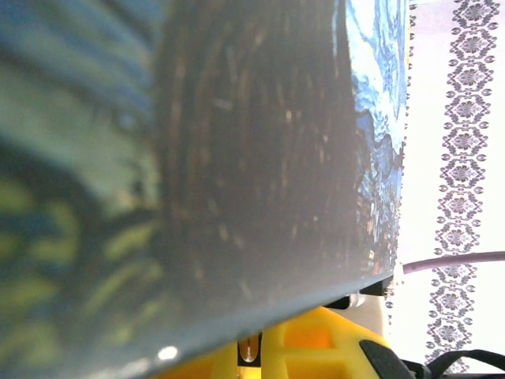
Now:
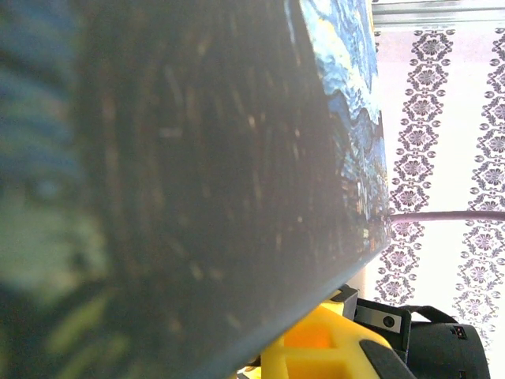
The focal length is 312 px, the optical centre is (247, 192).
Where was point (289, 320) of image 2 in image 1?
moved
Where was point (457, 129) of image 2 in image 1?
out of view
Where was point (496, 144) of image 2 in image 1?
out of view
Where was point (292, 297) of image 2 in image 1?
moved
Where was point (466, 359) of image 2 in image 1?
out of view
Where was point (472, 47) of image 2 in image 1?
out of view
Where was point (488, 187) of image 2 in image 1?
out of view
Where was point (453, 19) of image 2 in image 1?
out of view
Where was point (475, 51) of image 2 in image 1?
out of view
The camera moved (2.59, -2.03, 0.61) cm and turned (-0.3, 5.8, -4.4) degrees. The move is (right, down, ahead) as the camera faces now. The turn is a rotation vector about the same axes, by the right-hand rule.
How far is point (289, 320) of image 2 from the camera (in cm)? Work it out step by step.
Same point in image 1: it moved, so can't triangulate
Depth by eye ≈ 7.2 cm
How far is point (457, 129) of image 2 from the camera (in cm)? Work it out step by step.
Same point in image 1: out of view, so can't triangulate
Depth by eye ≈ 58.2 cm
